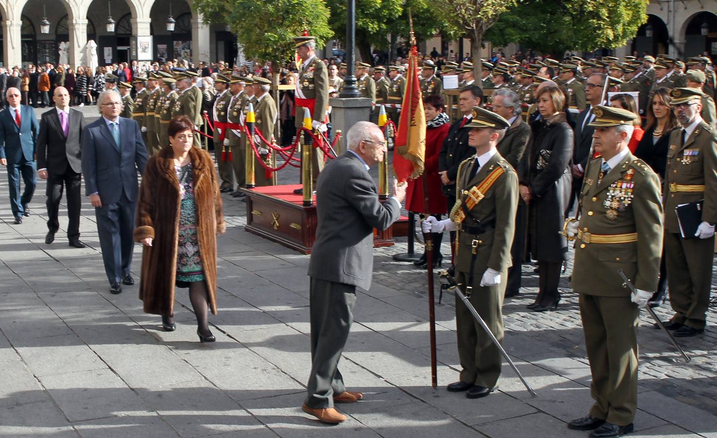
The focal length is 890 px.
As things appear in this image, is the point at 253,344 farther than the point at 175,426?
Yes

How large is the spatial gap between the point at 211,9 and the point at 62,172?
15.0m

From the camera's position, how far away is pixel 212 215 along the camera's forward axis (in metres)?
6.88

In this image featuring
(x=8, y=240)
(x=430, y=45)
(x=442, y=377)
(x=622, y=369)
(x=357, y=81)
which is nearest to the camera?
(x=622, y=369)

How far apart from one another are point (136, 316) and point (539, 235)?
139 inches

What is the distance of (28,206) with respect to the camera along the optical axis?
44.0 ft

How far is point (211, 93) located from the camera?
19453mm

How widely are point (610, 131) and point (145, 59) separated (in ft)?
110

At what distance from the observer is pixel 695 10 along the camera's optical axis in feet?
120

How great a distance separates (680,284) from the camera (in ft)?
23.4

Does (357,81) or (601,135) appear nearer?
(601,135)

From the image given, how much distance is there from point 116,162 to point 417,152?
3490 mm

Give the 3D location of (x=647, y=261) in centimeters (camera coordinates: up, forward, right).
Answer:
(-24, 492, 160)

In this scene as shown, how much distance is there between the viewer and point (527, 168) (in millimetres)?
7801

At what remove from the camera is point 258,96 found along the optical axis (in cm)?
1378

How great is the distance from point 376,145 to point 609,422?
207 cm

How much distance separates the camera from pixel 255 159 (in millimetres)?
13664

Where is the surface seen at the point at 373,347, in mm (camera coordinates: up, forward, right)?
(-973, 6711, 116)

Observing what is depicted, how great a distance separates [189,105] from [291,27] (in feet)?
7.57

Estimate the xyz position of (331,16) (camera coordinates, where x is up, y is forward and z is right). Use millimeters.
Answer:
(6201, 27172, -826)

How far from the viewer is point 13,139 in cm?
1188

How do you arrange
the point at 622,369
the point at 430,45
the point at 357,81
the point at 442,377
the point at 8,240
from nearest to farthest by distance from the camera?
the point at 622,369 → the point at 442,377 → the point at 8,240 → the point at 357,81 → the point at 430,45
